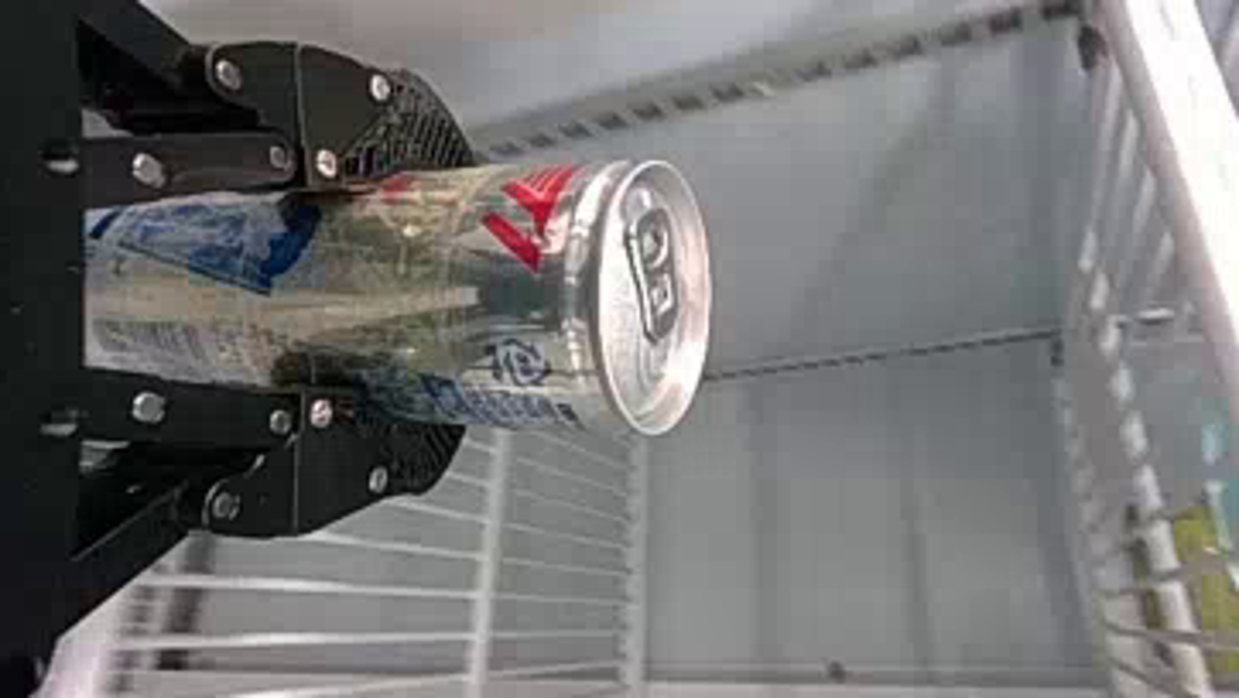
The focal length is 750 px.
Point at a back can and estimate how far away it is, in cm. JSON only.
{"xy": [484, 292], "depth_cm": 13.2}
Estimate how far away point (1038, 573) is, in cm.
42.9
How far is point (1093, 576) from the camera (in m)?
0.396
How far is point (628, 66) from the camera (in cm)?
23.3
